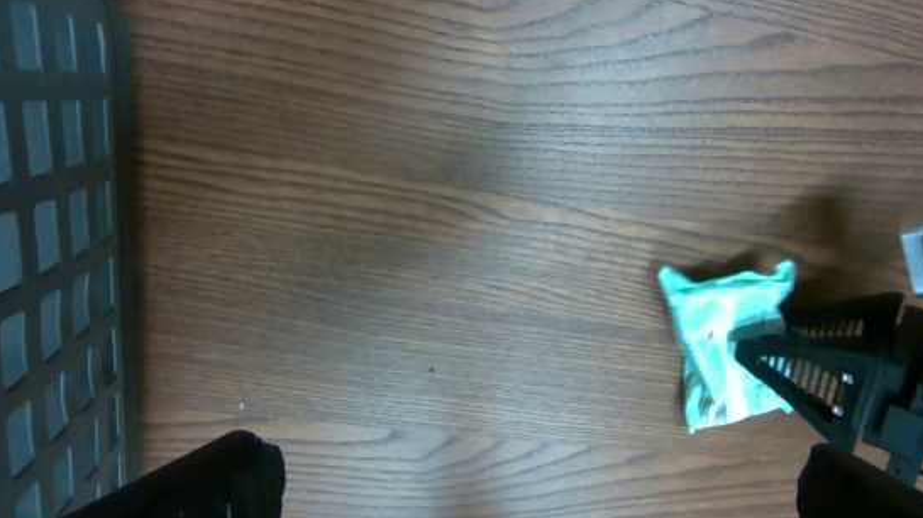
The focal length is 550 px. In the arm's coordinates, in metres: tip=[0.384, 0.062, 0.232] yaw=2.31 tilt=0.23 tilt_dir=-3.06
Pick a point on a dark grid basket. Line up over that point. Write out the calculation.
Dark grid basket: pixel (68, 437)
Spot straight below the gripper: (479, 219)
Offset right in the image: about -0.181 m
Offset up in the image: about -0.077 m
Image right, in the arm's axes = (cos(yaw), sin(yaw)) = (cos(2.31), sin(2.31)) = (-0.674, 0.739)
Image up, in the arm's axes = (-sin(yaw), cos(yaw)) = (-0.739, -0.674)
Move = offset right * image right + offset up * image up = -0.181 * (-0.674, 0.739) + (-0.077) * (-0.739, -0.674) = (0.179, -0.082) m
New position = tip + move = (0.384, 0.062) + (0.179, -0.082) = (0.563, -0.020) m
Distance to move = sqrt(0.179^2 + (-0.082)^2) = 0.197 m
Lined up already (within 0.02 m)? 0.197 >= 0.02, so no
